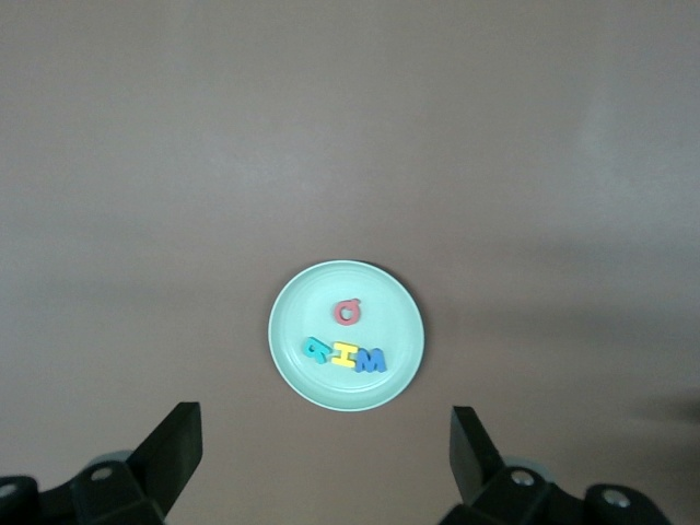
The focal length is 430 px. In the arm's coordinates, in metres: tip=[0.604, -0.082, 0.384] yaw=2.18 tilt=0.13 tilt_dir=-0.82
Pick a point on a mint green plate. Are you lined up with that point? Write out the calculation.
Mint green plate: pixel (389, 325)
Spot straight below the gripper: (383, 284)
Error right in the picture ≈ 0.008 m
Error up in the picture ≈ -0.055 m
Picture right, in the arm's axes = (cos(yaw), sin(yaw)) = (cos(2.18), sin(2.18)) = (-0.572, 0.820)
Picture up, in the arm's axes = (-sin(yaw), cos(yaw)) = (-0.820, -0.572)
Move = error right * picture right + error up * picture up = 0.008 * (-0.572, 0.820) + (-0.055) * (-0.820, -0.572) = (0.041, 0.038) m
New position = tip + move = (0.604, -0.082) + (0.041, 0.038) = (0.645, -0.044) m
Length of the move = sqrt(0.041^2 + 0.038^2) = 0.056 m
Lined up (within 0.02 m)? 0.056 >= 0.02, so no
